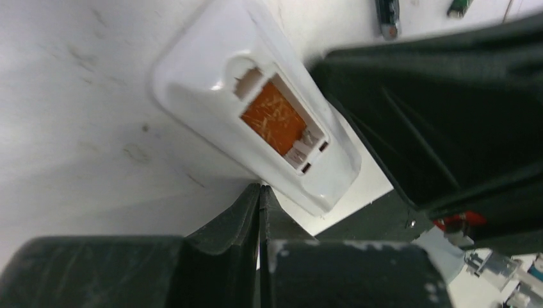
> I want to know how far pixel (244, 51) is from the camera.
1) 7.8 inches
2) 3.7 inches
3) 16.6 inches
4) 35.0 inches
2
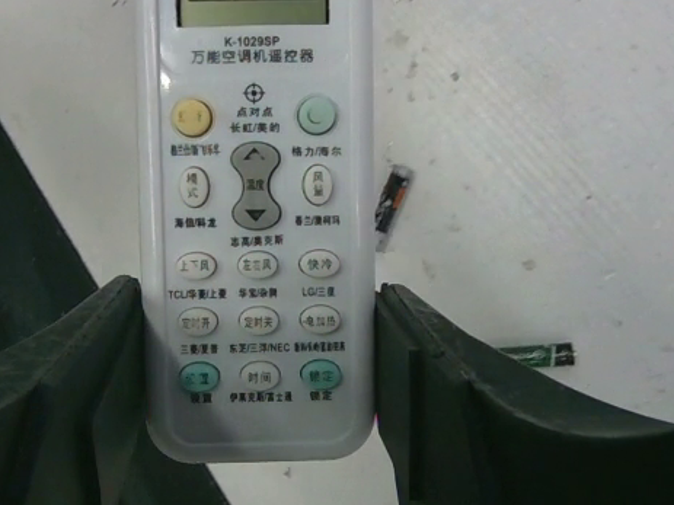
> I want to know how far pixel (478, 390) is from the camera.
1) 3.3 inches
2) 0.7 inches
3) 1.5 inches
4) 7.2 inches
1
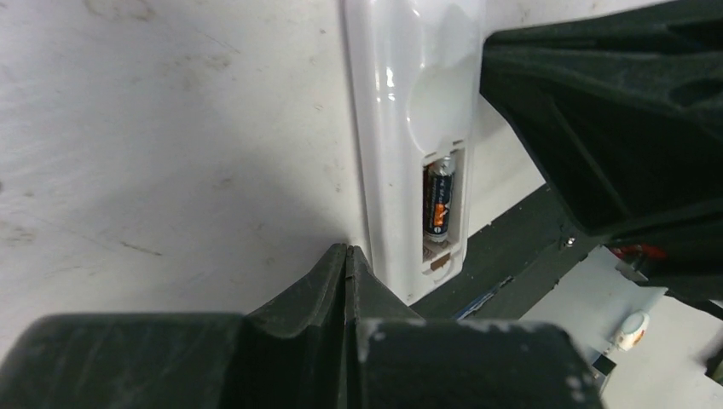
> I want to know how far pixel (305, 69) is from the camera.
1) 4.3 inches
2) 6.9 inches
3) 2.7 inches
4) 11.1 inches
1
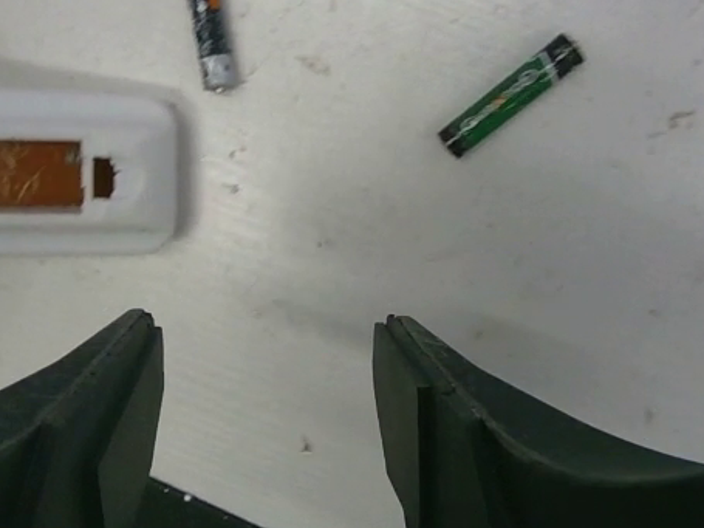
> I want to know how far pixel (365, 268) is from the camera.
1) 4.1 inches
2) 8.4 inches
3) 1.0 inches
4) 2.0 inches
2
